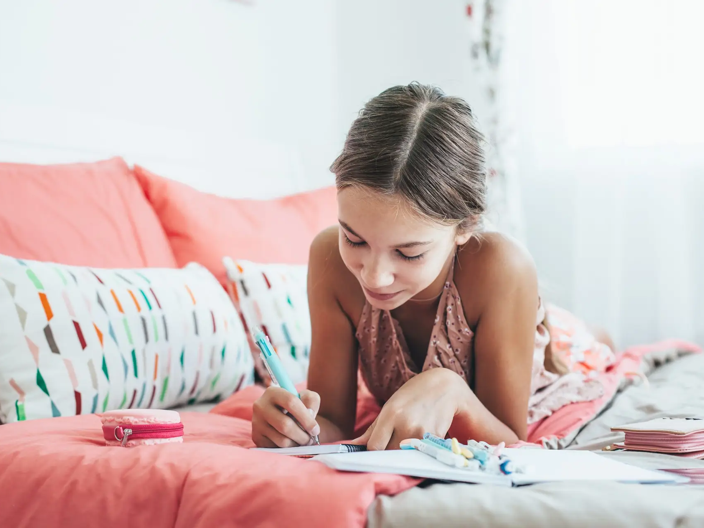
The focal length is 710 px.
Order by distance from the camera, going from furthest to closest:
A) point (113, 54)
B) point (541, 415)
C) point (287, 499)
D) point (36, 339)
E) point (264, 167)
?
point (264, 167) > point (113, 54) > point (541, 415) > point (36, 339) > point (287, 499)

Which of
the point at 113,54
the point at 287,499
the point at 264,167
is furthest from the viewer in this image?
the point at 264,167

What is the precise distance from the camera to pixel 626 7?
7.71 feet

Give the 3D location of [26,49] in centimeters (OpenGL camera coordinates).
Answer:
(-78, 51, -168)

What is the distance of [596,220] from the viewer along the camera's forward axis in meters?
2.43

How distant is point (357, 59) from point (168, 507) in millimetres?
2444

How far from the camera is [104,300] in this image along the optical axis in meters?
1.22

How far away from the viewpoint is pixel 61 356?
3.69 feet

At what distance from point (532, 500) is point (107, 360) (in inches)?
31.0

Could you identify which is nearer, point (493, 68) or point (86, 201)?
point (86, 201)

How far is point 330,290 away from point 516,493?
2.03 feet

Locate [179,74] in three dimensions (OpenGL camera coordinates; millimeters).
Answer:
(-521, 570, -2124)

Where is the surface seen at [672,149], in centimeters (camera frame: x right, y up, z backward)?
(104, 37, -231)

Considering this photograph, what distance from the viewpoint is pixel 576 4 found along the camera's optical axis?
8.04 feet

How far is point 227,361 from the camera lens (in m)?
1.42

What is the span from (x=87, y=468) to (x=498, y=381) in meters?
0.62

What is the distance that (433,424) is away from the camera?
90cm

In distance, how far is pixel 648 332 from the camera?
2406 millimetres

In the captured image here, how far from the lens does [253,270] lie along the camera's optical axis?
1.62 metres

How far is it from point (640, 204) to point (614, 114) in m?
0.32

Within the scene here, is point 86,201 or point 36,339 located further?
point 86,201

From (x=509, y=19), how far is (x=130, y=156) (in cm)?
144

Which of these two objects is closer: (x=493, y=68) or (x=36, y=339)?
(x=36, y=339)
